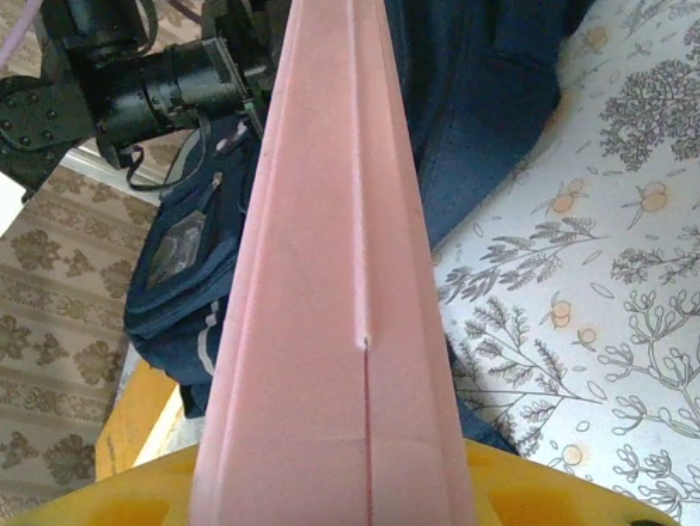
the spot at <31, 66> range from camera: 74.1 cm.
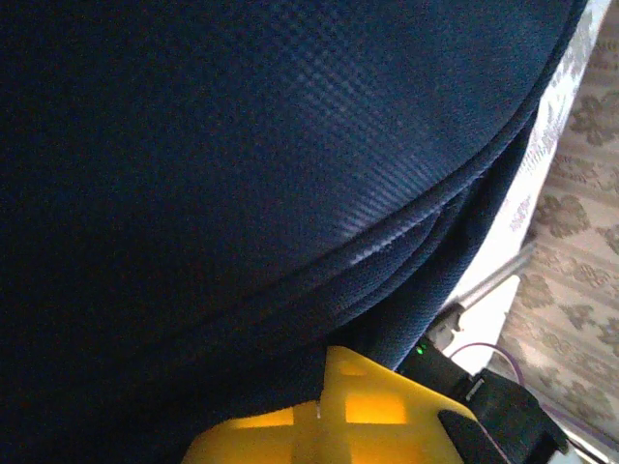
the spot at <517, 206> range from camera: 46.6 cm.
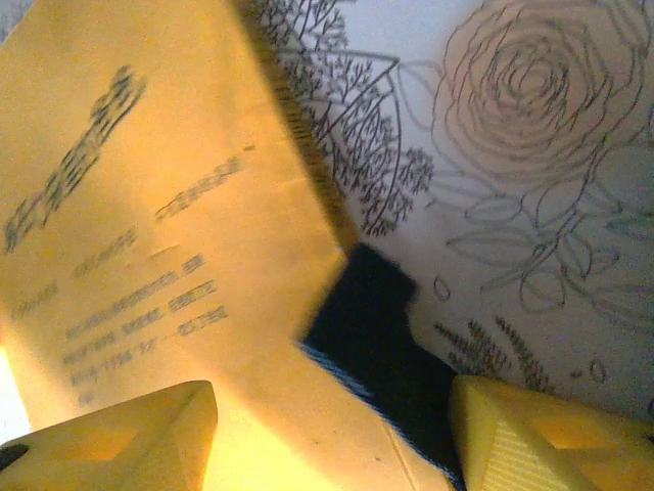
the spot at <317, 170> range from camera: 9.9 cm.
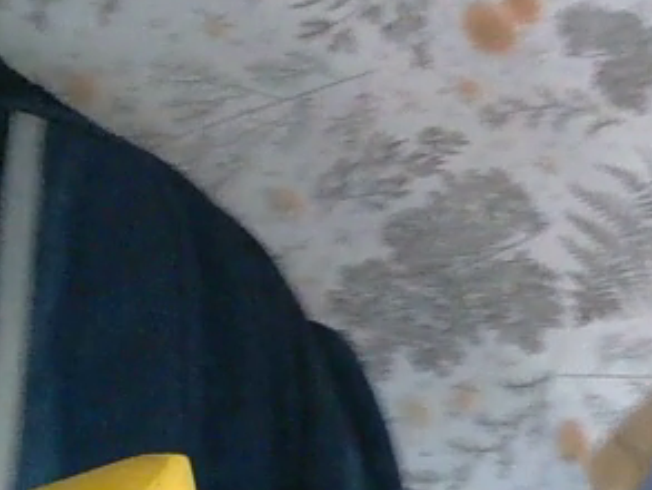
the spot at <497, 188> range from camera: 48.8 cm.
